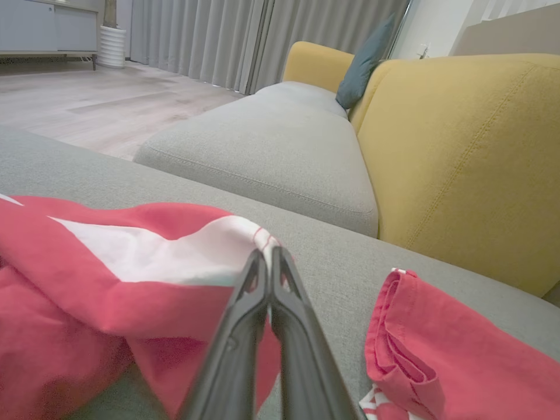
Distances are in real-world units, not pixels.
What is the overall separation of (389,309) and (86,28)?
3243 millimetres

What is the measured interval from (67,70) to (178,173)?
265.7 cm

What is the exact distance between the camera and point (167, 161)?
1.934ft

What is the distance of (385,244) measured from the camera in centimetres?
42.6

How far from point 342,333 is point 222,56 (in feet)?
12.508

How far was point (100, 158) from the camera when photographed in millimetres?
421

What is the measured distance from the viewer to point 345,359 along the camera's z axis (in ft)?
0.687

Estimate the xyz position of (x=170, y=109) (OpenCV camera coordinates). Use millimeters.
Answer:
(-804, -737, 2135)

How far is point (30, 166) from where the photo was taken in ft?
1.115

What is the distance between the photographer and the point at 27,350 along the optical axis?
10.2 centimetres

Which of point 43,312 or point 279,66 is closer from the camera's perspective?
point 43,312

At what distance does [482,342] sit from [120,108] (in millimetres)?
2180

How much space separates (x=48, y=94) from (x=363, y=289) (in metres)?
2.292

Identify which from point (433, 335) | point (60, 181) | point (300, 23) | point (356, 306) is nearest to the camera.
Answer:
point (433, 335)

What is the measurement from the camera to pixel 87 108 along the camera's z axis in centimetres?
172.1

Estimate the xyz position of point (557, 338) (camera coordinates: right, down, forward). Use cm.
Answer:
(32.7, 15.0, 32.6)

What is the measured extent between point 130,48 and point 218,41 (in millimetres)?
1153

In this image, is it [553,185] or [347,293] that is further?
[553,185]

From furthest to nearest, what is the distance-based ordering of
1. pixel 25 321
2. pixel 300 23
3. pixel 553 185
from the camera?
pixel 300 23 > pixel 553 185 > pixel 25 321

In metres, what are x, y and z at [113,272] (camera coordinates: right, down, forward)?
(-0.085, 0.032, 0.140)

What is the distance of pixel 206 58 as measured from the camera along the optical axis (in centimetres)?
350.1

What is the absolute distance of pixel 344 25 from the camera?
3.195 m

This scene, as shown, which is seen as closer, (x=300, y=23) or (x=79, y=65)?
(x=79, y=65)
